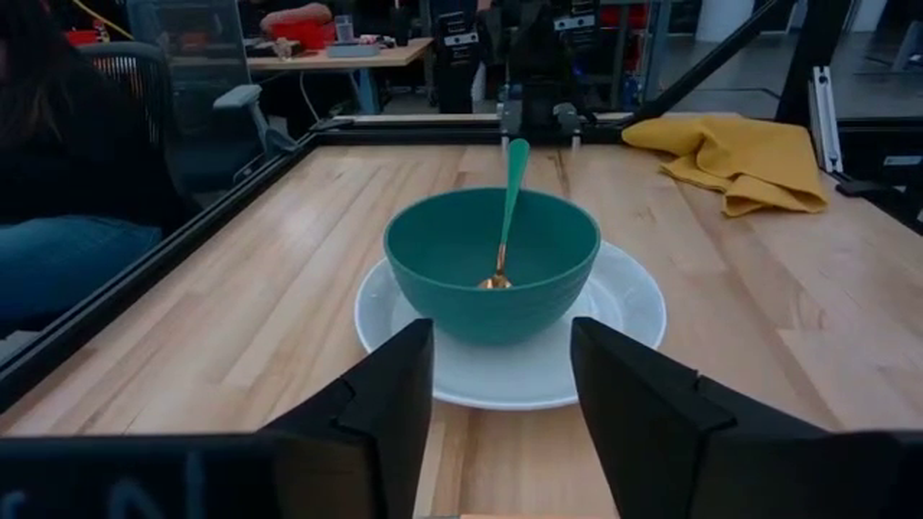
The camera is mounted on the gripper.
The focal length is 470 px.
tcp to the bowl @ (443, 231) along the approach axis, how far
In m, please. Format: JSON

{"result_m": 0.268}

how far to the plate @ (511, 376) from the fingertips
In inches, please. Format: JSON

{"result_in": 8.1}

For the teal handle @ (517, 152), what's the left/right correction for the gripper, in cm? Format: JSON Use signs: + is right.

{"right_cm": 3.1}

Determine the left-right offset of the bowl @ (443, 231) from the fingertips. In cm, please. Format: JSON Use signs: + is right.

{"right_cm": -2.9}

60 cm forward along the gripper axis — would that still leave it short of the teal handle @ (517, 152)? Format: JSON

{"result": false}

